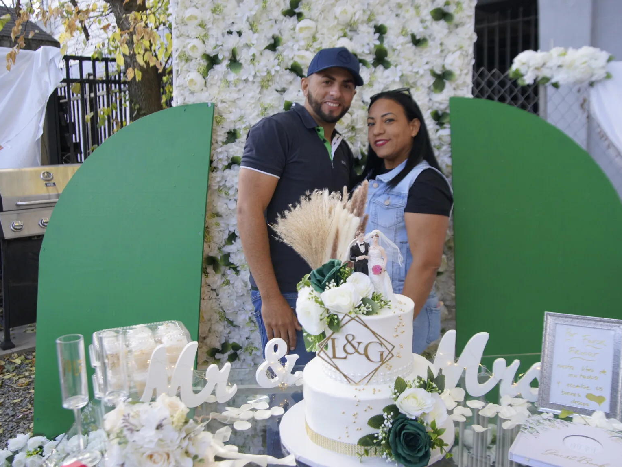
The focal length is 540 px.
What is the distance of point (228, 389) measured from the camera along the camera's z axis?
1597 millimetres

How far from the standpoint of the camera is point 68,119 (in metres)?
7.30

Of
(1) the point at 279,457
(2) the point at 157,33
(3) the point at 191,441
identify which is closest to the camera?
(3) the point at 191,441

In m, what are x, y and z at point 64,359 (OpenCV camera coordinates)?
(-0.62, 0.32, 1.37)

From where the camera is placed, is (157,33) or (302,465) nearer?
(302,465)

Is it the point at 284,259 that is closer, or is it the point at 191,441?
the point at 191,441

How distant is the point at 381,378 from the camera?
1.30m

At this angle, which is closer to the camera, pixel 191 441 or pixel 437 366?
pixel 191 441

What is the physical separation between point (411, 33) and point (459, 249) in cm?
105

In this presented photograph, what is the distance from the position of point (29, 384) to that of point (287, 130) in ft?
9.65

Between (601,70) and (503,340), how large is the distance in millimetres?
1321

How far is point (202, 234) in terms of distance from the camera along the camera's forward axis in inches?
103

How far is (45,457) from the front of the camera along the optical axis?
6.02ft

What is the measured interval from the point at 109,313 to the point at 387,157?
5.02 feet

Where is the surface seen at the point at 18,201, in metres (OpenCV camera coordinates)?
(-2.26, -0.25, 4.20)

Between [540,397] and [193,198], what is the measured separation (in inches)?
70.3

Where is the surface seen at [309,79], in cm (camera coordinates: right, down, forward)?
(-1, -71, 247)

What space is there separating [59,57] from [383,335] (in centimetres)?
552

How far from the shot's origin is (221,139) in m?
2.69

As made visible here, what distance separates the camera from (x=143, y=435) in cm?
106

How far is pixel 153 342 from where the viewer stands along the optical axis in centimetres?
169

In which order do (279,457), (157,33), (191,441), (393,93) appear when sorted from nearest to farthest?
1. (191,441)
2. (279,457)
3. (393,93)
4. (157,33)

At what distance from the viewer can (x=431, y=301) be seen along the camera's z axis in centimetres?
243
